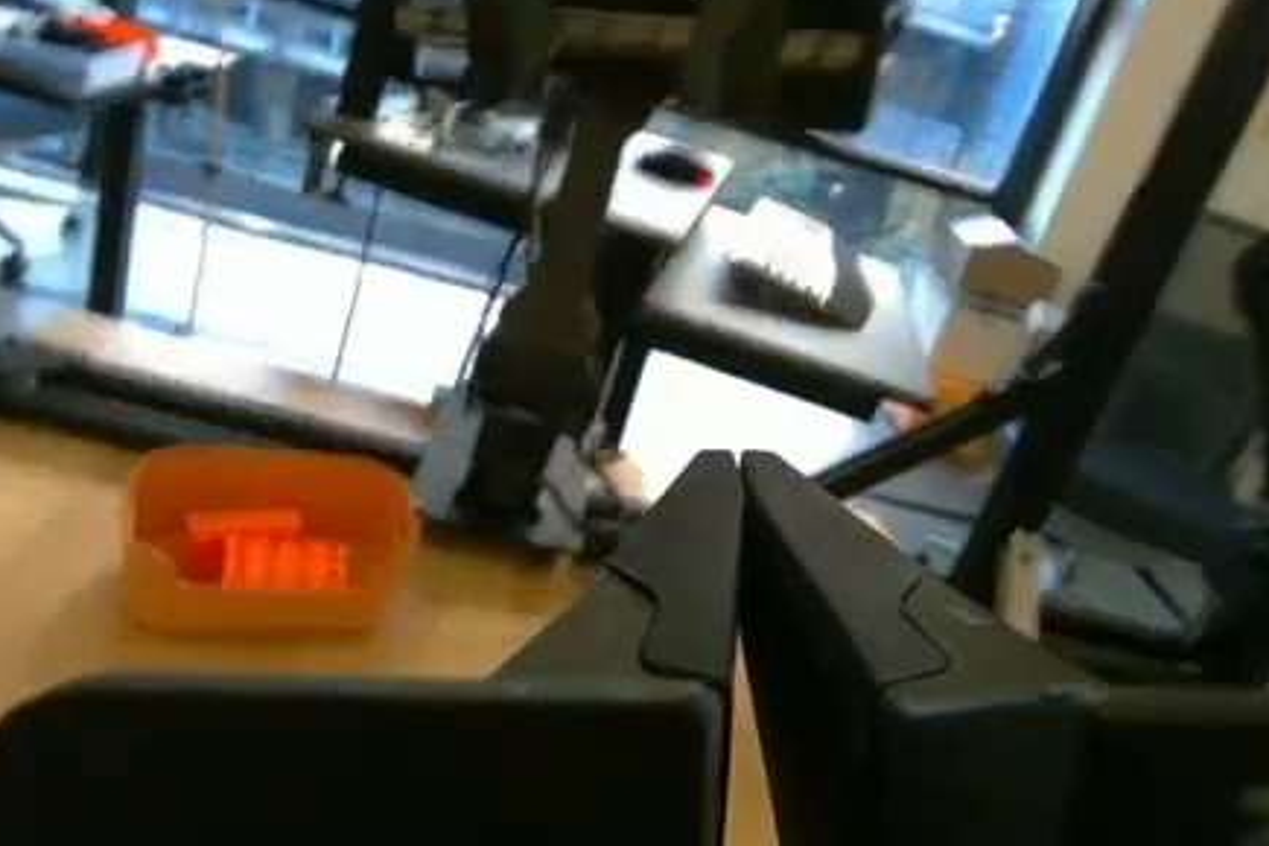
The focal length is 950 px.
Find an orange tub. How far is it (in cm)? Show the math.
Position in the image: (278, 619)
Edge pixels: (128, 538), (411, 549)
Apparent span = √((411 − 128)² + (549 − 538)²) = 283 px
Actual span ≈ 15.9 cm
Depth = focal length × actual span ÷ apparent span = 950 × 15.9 ÷ 283 = 53.4 cm
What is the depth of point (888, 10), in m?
0.363
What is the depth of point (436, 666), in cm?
54.2
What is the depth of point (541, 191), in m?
1.061
